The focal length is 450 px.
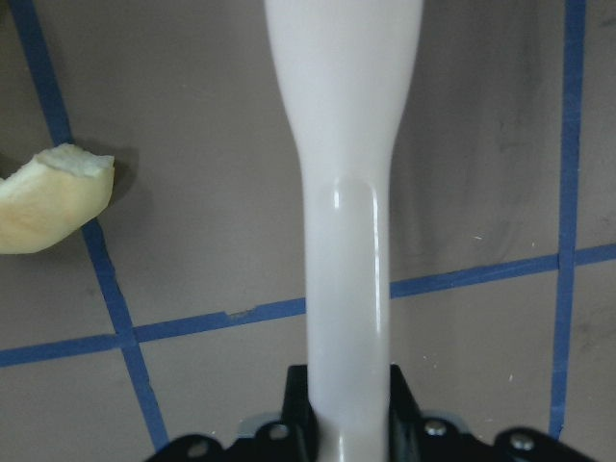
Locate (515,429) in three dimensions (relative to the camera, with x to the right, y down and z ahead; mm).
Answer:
(51, 49, 110)

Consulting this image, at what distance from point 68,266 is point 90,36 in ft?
0.360

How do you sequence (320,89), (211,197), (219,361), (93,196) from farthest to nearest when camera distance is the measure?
(219,361) → (211,197) → (93,196) → (320,89)

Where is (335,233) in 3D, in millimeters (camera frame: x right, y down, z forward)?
(7, 0, 112)

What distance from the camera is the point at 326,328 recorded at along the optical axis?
0.116 meters

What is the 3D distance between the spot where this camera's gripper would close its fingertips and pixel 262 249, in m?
0.092

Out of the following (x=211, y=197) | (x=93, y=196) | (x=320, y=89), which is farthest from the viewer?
(x=211, y=197)

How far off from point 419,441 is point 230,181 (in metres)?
0.146

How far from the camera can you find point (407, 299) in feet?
0.805

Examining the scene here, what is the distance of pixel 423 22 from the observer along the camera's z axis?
0.200 meters

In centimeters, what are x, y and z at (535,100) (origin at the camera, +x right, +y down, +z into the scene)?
(11.0, -6.4, 21.6)

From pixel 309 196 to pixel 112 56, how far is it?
135 millimetres

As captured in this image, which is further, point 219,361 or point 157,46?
point 219,361

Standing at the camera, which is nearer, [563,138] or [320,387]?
[320,387]

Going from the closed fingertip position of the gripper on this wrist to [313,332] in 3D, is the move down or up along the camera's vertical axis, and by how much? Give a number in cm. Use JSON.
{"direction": "up", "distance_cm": 3.1}

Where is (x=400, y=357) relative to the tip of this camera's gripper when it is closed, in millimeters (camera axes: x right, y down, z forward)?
(41, 14, 97)

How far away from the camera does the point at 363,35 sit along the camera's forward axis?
0.335ft

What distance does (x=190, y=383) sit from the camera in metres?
0.251

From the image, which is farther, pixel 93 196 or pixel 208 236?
pixel 208 236

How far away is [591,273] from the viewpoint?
0.250 m

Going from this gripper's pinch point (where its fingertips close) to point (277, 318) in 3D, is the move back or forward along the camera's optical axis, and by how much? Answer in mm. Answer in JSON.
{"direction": "forward", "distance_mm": 82}

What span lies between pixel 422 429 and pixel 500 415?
0.652 feet

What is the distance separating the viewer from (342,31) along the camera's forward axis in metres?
0.102

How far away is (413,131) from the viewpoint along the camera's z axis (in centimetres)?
21.6

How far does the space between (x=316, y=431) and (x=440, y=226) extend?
5.59 inches

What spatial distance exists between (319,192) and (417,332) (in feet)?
0.544

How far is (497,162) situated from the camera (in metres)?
0.224
